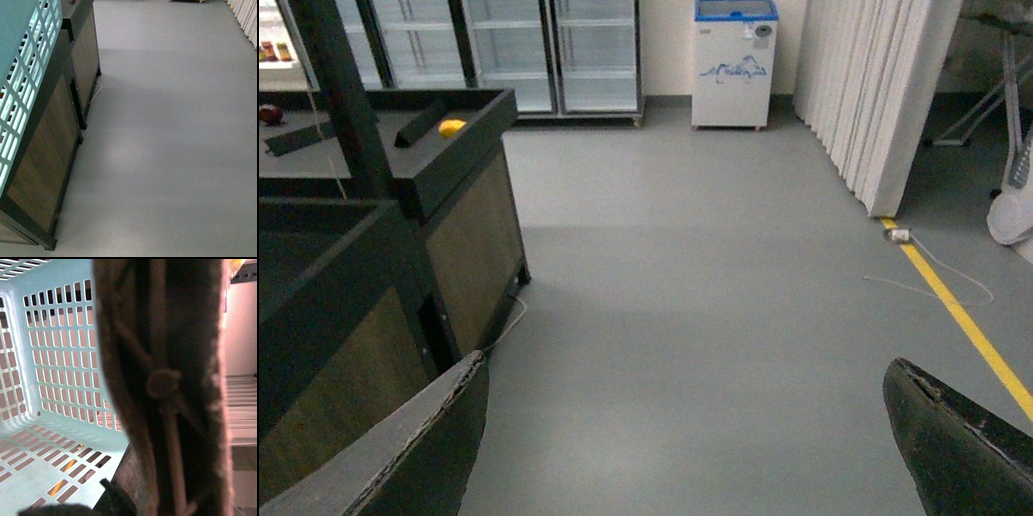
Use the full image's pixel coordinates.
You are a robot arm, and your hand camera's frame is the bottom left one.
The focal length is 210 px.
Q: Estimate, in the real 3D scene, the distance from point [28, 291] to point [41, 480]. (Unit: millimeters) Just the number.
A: 239
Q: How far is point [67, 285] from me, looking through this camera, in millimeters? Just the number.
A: 286
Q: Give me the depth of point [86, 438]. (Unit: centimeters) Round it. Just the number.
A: 30
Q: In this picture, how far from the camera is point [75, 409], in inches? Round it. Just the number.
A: 13
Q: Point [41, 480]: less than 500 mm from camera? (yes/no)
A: yes
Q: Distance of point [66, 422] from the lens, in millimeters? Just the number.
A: 330
